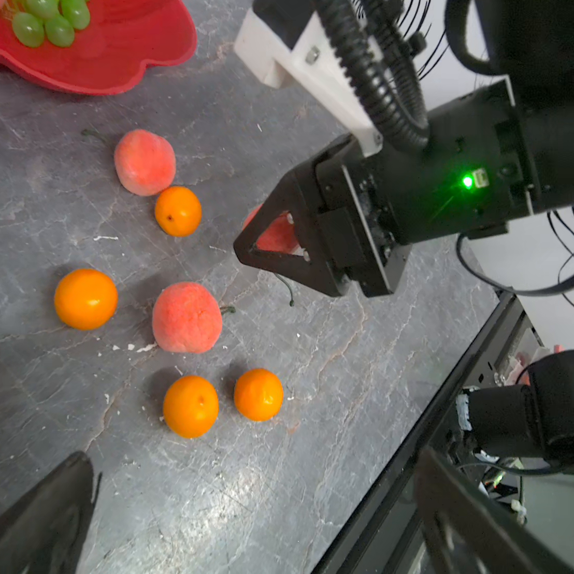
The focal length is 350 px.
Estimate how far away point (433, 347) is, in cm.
40.3
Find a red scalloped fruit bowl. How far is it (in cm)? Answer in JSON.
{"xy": [140, 33], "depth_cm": 28.9}
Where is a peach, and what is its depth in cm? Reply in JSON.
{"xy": [143, 152], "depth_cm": 22.8}
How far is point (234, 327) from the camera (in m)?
0.266
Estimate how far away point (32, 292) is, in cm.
19.9
